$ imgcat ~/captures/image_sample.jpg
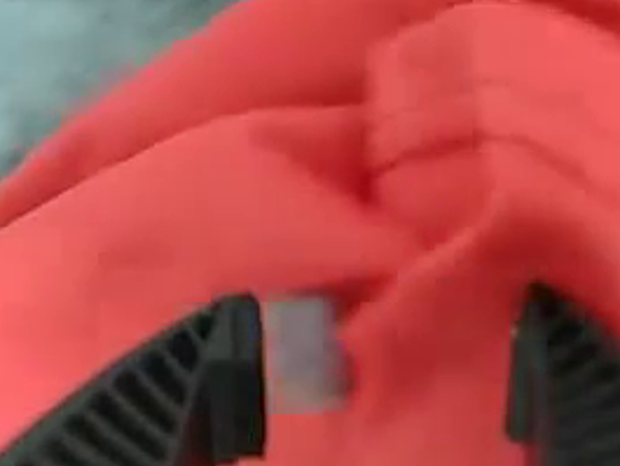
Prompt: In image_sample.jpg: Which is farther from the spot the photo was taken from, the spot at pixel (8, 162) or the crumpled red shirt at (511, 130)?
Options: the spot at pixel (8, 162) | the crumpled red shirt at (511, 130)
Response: the spot at pixel (8, 162)

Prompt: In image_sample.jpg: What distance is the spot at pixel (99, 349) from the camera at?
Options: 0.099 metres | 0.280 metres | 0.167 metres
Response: 0.167 metres

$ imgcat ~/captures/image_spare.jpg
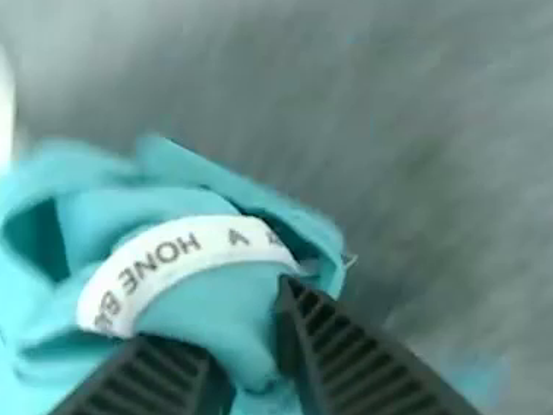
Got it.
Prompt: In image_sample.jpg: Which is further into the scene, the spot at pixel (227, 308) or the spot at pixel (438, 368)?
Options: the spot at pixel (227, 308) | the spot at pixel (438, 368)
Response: the spot at pixel (438, 368)

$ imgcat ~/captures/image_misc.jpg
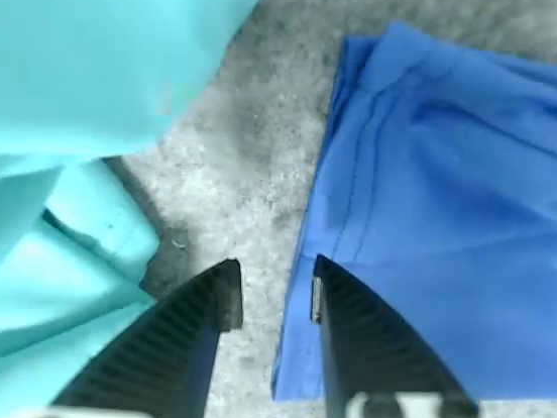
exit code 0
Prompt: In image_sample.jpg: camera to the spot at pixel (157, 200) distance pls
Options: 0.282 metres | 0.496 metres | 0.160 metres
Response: 0.160 metres

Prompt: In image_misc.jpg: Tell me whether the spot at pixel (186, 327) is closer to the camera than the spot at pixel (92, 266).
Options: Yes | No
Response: Yes

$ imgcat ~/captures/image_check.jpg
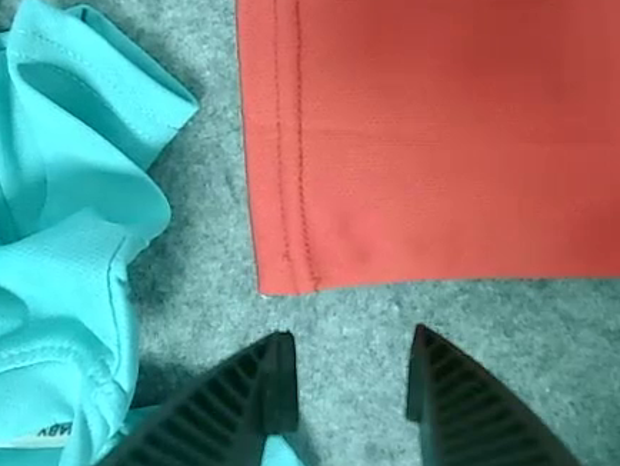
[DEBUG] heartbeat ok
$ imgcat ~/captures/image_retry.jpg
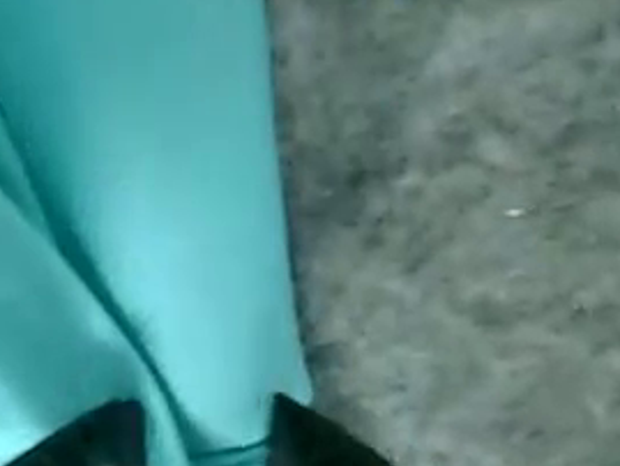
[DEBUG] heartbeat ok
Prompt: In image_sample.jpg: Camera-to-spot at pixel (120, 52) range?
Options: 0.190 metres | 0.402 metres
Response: 0.190 metres

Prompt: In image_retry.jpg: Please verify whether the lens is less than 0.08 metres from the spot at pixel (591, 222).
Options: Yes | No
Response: No

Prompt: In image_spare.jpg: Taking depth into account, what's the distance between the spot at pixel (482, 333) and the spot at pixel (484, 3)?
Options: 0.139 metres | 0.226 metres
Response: 0.139 metres

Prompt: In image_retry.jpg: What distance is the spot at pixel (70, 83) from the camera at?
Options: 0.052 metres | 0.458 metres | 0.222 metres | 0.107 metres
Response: 0.107 metres

